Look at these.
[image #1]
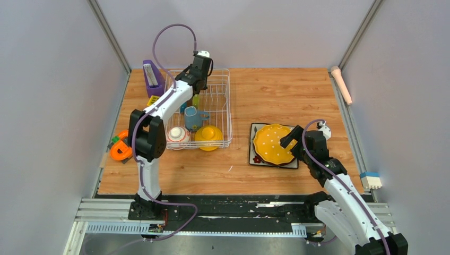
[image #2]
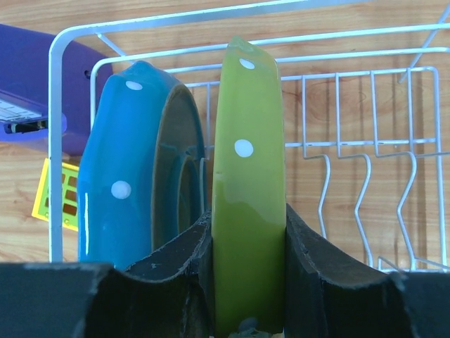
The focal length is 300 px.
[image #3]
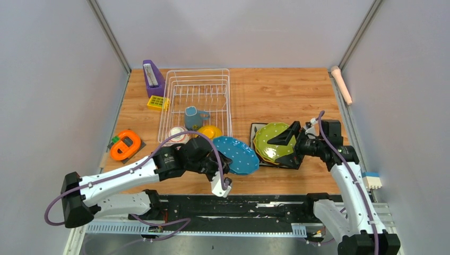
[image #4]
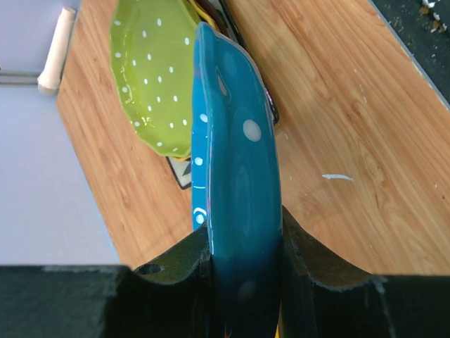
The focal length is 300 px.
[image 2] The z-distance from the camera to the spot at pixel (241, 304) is 4 inches.
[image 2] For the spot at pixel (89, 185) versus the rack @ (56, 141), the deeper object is the rack @ (56, 141).
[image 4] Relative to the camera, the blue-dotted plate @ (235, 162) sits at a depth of 4 inches.
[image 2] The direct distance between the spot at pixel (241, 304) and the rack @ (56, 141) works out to 8 inches.
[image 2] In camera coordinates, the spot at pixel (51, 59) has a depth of 9 inches.
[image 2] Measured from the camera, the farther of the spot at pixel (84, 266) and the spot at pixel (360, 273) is the spot at pixel (360, 273).
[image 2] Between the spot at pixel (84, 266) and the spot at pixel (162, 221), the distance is 4 inches.
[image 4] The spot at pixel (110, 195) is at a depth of 28 inches.
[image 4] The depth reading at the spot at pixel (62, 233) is 28 inches.
